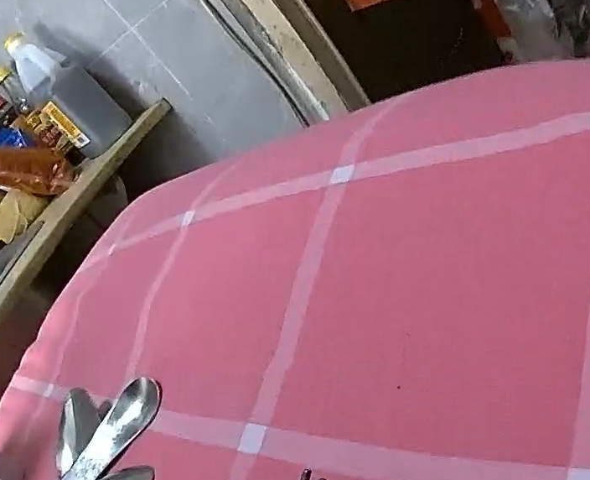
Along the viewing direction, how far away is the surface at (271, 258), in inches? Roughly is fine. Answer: It's about 7in away.
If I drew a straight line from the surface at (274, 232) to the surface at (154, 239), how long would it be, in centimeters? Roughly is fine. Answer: Looks like 11cm.
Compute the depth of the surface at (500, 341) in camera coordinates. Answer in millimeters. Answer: About 106mm.
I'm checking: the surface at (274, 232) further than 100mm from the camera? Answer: yes
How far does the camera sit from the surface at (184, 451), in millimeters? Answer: That's 157mm.
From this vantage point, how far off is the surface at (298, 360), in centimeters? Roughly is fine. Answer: Approximately 15cm.
